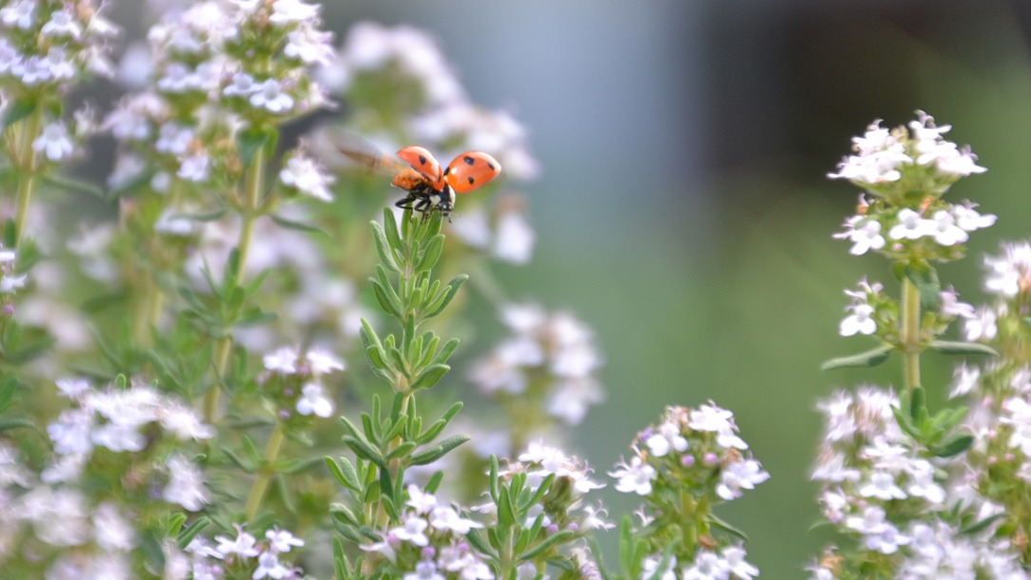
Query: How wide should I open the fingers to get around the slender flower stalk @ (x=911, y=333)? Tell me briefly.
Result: The slender flower stalk @ (x=911, y=333) has a width of 0.2 centimetres.
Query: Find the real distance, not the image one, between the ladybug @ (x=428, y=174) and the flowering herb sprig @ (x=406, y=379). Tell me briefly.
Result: The estimated distance from the flowering herb sprig @ (x=406, y=379) to the ladybug @ (x=428, y=174) is 3.3 centimetres.
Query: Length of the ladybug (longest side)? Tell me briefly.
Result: The actual length of the ladybug is close to 1.8 centimetres.
